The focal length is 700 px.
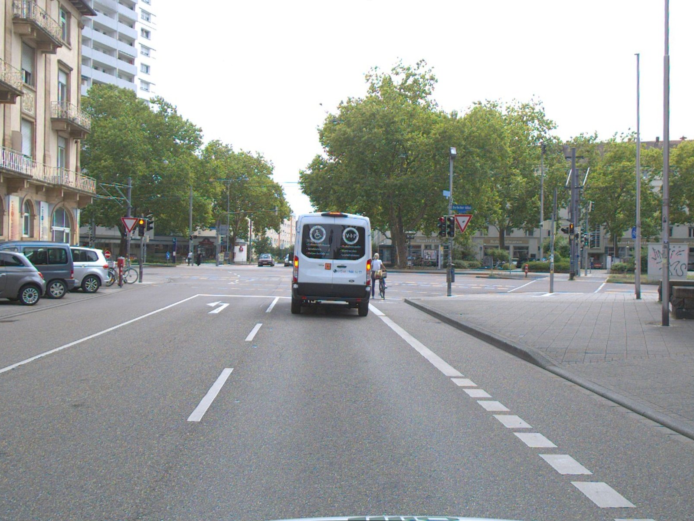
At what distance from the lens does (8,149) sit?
33246 mm

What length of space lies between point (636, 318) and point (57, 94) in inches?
1361

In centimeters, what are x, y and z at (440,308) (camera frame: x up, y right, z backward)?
(-131, 270, -2013)

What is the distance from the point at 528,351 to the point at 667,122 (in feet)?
20.1

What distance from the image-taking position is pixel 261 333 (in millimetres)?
13459

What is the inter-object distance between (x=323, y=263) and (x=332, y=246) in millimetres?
470

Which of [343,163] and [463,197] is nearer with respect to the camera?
[463,197]

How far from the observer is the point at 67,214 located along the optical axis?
138ft

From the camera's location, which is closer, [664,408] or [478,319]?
[664,408]

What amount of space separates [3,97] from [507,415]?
103 ft

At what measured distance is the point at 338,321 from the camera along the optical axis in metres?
16.5

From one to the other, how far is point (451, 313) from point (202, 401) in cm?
1222

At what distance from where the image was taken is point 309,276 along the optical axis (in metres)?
17.4

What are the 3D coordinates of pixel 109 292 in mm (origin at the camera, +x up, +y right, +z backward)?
(-1203, -9278, -27684)

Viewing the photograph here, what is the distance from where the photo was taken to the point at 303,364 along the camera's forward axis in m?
9.87

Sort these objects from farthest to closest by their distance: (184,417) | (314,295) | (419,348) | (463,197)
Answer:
(463,197) → (314,295) → (419,348) → (184,417)

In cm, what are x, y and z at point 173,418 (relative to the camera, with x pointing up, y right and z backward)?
(-138, -159, -649)

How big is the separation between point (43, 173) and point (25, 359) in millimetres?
30202

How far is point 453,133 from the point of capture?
6852cm

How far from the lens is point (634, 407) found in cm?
743

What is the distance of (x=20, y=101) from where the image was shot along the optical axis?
34.8m

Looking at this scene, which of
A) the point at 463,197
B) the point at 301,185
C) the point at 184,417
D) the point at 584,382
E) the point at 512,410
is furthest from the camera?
the point at 301,185

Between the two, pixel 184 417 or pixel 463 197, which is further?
pixel 463 197
